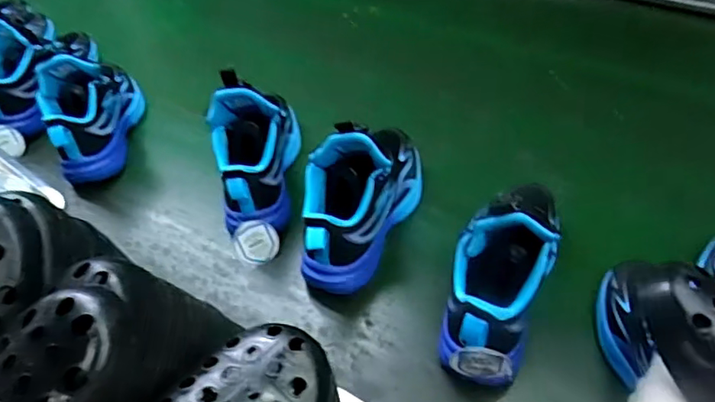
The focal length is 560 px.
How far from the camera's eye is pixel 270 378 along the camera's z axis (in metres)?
0.295

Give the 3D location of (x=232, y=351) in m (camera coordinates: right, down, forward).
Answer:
(-0.067, 0.081, 0.303)

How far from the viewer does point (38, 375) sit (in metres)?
0.249

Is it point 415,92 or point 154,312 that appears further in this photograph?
point 415,92

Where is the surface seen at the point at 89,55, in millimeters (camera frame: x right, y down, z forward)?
(-434, -236, 912)

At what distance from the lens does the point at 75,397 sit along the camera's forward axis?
0.248 m

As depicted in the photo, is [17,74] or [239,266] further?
[17,74]

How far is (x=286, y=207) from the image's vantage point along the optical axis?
0.660 metres

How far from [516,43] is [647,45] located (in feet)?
0.615

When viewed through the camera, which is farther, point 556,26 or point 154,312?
point 556,26

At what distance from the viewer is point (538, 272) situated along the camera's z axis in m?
0.476

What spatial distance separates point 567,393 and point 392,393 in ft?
0.517

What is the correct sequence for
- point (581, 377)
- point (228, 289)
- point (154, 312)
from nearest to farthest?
point (154, 312), point (581, 377), point (228, 289)

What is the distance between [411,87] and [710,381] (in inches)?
25.16

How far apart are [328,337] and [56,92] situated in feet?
1.586

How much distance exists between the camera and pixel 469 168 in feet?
2.412

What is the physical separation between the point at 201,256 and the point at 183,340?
13.36 inches

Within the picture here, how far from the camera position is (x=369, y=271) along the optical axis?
58.4cm

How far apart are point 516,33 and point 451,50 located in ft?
0.358

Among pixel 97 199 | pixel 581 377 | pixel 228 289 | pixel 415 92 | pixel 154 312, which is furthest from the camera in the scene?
pixel 415 92

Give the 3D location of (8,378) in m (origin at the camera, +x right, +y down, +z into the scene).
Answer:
(-0.156, 0.079, 0.251)

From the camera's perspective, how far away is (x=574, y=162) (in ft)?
2.336

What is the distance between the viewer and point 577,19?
2.943 ft
